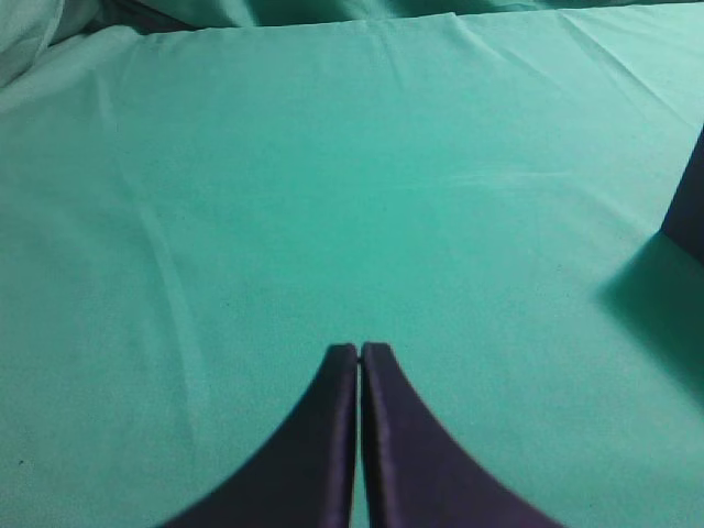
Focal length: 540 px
**Tell me which of pixel (x=130, y=32) and pixel (x=699, y=437) sits nearer to the lens.**
That would be pixel (x=699, y=437).

**how far away is pixel (x=641, y=468) from the camera in this shot
[cm]**
Depth: 23.0 cm.

**Say which is more distant from the camera: pixel (x=118, y=359) or pixel (x=157, y=218).**
pixel (x=157, y=218)

**What is the direct line distance between pixel (x=130, y=32) and pixel (x=641, y=468)? [cm]**
My estimate is 60.8 cm.

**depth from camera for pixel (x=575, y=278)
[cm]**
Depth: 31.1 cm.

**Report the point-to-point distance between pixel (x=699, y=437) and pixel (x=575, y=278). [cm]**
Looks like 10.0 cm.

**Please tell me the depth of pixel (x=585, y=308) as seen from the camera. [cm]**
Depth: 29.5 cm.

**how far is it pixel (x=585, y=308) to pixel (x=118, y=359)
[cm]**
About 25.1 cm, straight-line.

